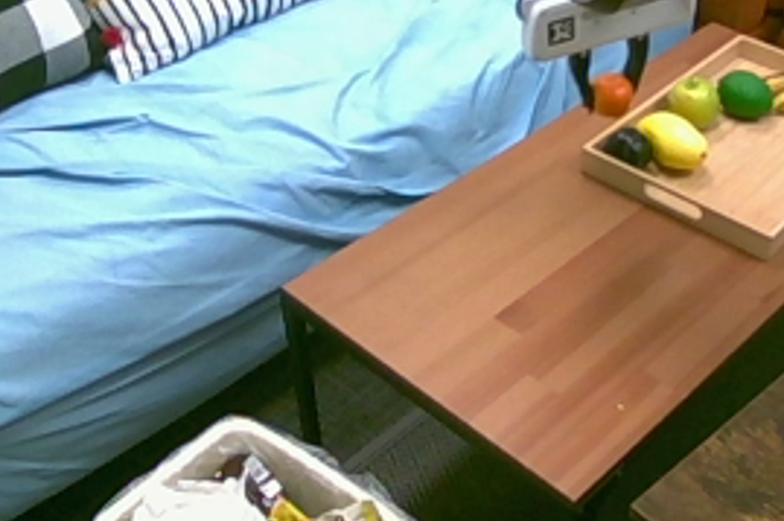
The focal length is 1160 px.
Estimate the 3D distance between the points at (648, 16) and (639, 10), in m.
0.01
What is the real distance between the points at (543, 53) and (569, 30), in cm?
3.9
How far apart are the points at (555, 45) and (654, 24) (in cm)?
12.0
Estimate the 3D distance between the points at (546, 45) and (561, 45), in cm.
1.8
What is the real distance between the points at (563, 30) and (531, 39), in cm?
3.7
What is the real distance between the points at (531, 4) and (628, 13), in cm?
11.3
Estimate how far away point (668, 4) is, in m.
1.30
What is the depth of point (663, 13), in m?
1.30
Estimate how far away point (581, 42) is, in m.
1.29
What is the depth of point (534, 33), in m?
1.26
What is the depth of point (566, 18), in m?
1.27
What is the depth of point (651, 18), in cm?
130.4
